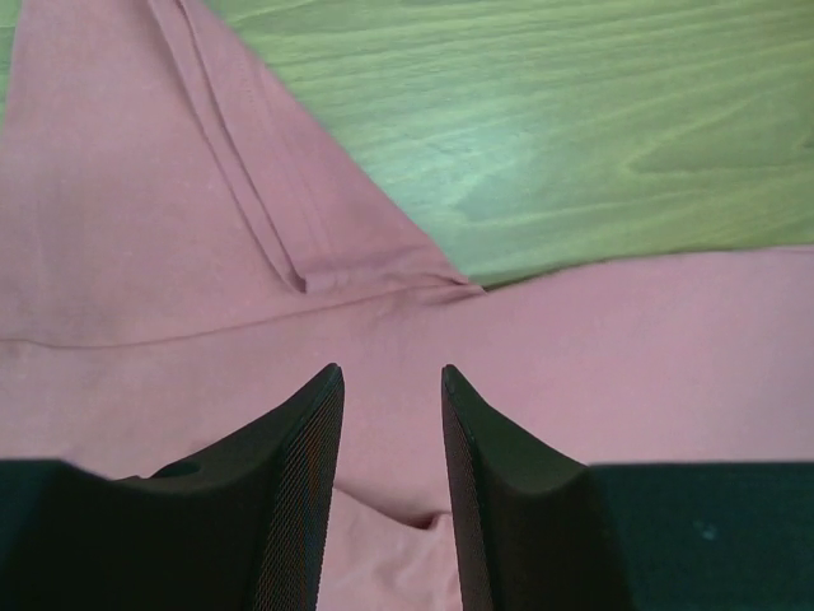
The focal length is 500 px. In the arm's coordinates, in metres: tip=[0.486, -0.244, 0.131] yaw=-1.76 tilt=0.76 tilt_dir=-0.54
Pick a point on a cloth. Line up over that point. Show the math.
Cloth: pixel (199, 251)
Going straight down, the gripper lands at: (333, 317)
Offset right in the image ≈ -0.059 m
Offset up in the image ≈ 0.033 m
Image right, in the arm's axes = (cos(yaw), sin(yaw)) = (cos(-1.76), sin(-1.76)) = (-0.188, -0.982)
Image up, in the arm's axes = (-sin(yaw), cos(yaw)) = (0.982, -0.188)
Move = offset right × image right + offset up × image up = -0.059 × (-0.188, -0.982) + 0.033 × (0.982, -0.188) = (0.043, 0.052) m
Target = tip + move = (0.486, -0.244) + (0.043, 0.052) = (0.529, -0.192) m
Length of the move = √(0.043² + 0.052²) = 0.067 m
Lined up to begin with (within 0.02 m)? 0.067 ≥ 0.02, so no
